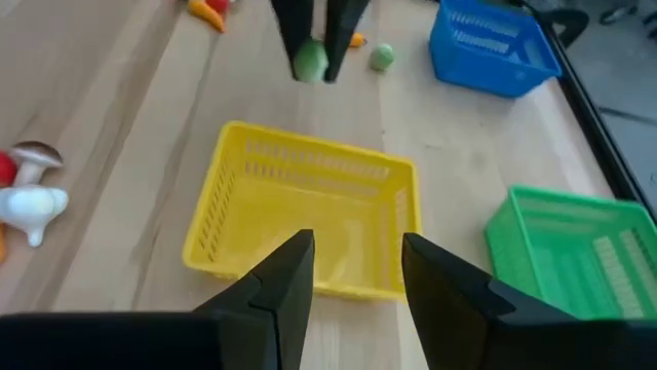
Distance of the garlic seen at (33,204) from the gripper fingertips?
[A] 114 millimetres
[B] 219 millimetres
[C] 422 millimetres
[B] 219 millimetres
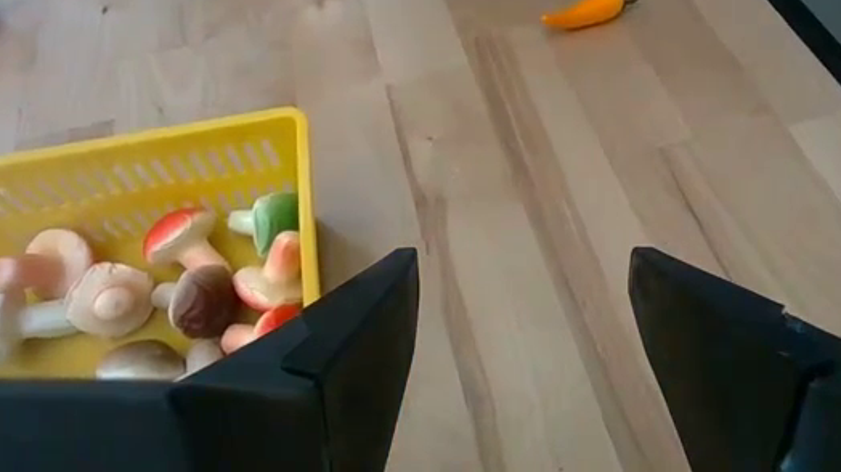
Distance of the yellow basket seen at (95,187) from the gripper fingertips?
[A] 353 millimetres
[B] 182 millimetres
[B] 182 millimetres
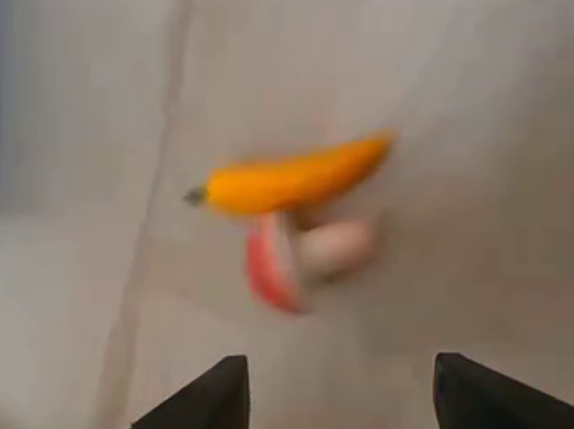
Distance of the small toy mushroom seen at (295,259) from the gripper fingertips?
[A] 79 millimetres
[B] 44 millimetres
[B] 44 millimetres
